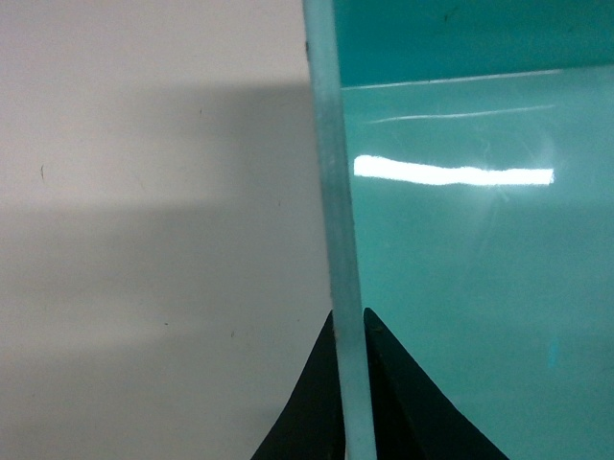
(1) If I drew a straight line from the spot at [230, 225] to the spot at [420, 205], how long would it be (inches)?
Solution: Best guess: 3.0 inches.
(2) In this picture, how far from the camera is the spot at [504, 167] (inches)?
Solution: 5.8 inches.
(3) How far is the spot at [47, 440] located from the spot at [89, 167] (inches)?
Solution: Just about 4.4 inches.
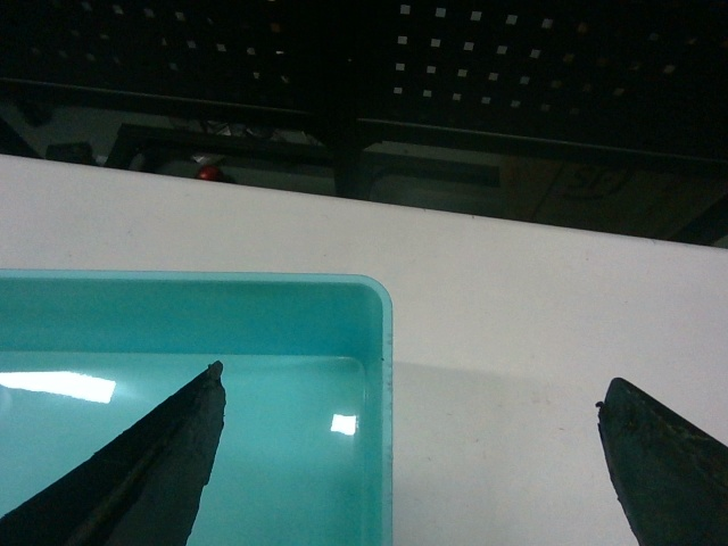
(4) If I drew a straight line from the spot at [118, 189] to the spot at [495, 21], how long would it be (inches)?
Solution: Best guess: 16.2 inches.
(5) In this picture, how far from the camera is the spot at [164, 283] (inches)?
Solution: 7.3 inches.
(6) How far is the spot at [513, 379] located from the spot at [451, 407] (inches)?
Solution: Just about 1.7 inches.
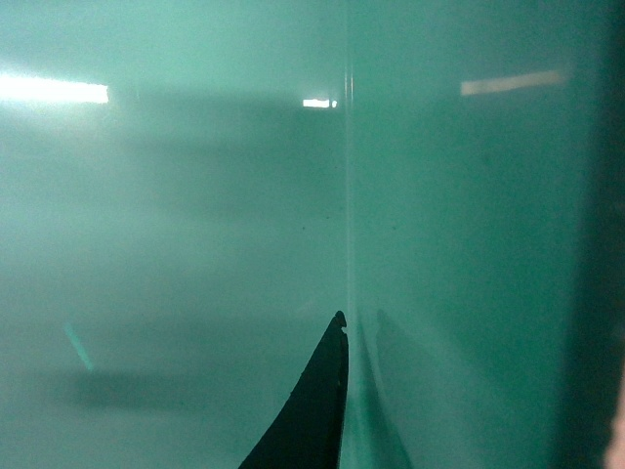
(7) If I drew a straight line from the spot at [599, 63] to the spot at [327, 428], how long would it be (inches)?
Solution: Best guess: 2.7 inches.
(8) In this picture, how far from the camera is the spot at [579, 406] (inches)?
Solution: 2.6 inches.
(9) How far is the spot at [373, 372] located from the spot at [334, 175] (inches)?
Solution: Just about 2.2 inches.
